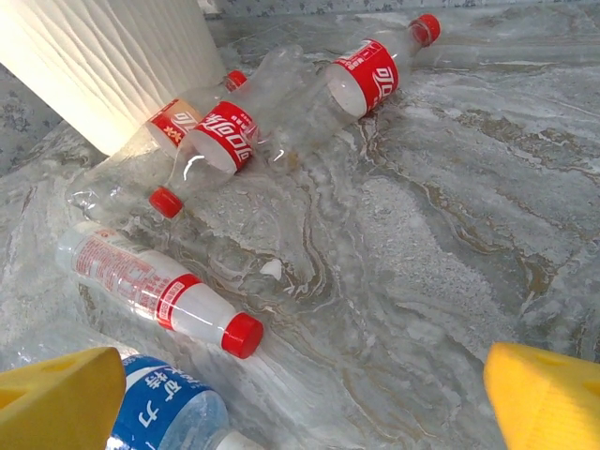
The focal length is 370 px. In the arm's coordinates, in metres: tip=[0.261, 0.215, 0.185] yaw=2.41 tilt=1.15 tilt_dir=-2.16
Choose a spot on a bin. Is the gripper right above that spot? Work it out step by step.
Bin: at (112, 66)
Going straight down, the gripper lands: below the picture
Gap right in the picture ≈ -0.211 m
Gap up in the picture ≈ 0.334 m
Picture right, in the arm's axes = (cos(yaw), sin(yaw)) = (cos(2.41), sin(2.41)) = (-0.744, 0.668)
Picture up, in the arm's axes = (-sin(yaw), cos(yaw)) = (-0.668, -0.744)
Move = gap right × picture right + gap up × picture up = -0.211 × (-0.744, 0.668) + 0.334 × (-0.668, -0.744) = (-0.066, -0.389) m
New position = tip + move = (0.261, 0.215) + (-0.066, -0.389) = (0.195, -0.174) m
Distance to move = √((-0.066)² + (-0.389)²) = 0.395 m
Lined up (within 0.02 m)? 0.395 ≥ 0.02, so no
